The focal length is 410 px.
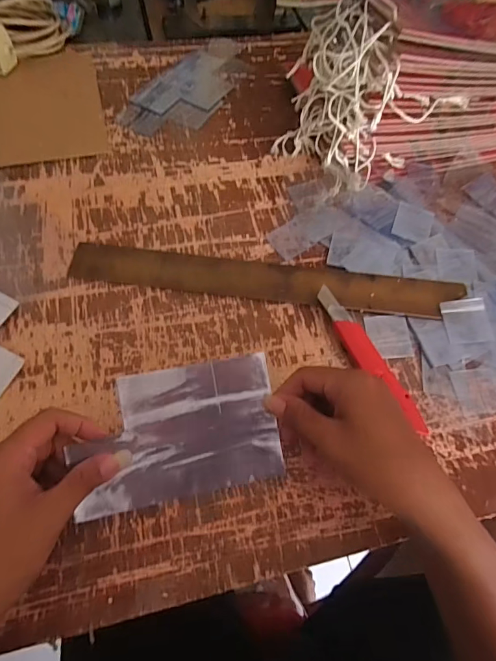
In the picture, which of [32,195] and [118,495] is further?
[32,195]

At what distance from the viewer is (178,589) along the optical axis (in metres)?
0.322

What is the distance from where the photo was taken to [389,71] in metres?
0.414

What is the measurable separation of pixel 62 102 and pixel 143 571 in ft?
1.993

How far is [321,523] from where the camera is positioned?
35.2 centimetres

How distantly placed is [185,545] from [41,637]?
0.120 m

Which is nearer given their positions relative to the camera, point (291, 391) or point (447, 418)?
point (291, 391)

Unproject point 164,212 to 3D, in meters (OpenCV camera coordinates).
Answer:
(-0.102, -0.145, 0.498)

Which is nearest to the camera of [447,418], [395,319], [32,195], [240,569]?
[240,569]

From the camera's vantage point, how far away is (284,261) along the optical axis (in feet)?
1.563

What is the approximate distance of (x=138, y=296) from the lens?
1.440ft

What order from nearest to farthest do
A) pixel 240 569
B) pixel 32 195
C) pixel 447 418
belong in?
pixel 240 569, pixel 447 418, pixel 32 195

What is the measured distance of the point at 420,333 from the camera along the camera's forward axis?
43.6 centimetres

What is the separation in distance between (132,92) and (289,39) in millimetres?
311

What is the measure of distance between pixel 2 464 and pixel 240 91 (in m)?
0.595

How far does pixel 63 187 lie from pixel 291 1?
64.8cm

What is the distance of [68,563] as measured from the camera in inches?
12.80

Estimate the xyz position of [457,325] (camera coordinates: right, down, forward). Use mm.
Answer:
(224, -5, 437)

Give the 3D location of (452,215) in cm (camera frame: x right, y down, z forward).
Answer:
(26.1, -14.6, 51.9)

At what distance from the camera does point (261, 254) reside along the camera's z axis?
478 millimetres

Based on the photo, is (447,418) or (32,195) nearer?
(447,418)

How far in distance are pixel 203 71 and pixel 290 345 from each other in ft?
1.586

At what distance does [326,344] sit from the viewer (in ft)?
1.407
